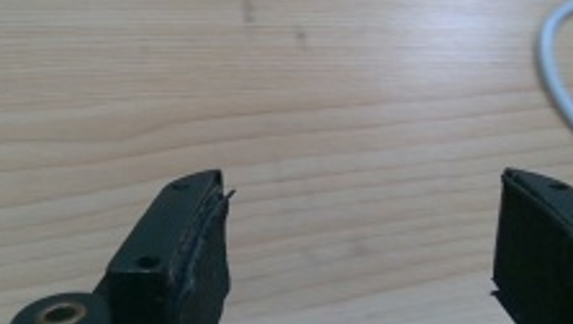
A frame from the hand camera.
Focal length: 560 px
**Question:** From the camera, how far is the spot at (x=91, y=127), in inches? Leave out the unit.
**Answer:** 7.7

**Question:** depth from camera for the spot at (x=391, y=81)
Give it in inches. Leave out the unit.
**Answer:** 8.9

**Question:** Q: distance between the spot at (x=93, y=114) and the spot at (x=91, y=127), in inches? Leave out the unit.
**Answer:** 0.2

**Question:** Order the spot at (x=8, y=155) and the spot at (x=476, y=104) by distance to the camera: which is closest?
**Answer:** spot at (x=8, y=155)

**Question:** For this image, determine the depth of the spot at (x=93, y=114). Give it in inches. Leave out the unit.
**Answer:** 7.8

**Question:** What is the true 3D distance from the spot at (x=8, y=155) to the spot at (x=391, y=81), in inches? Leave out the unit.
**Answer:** 5.6

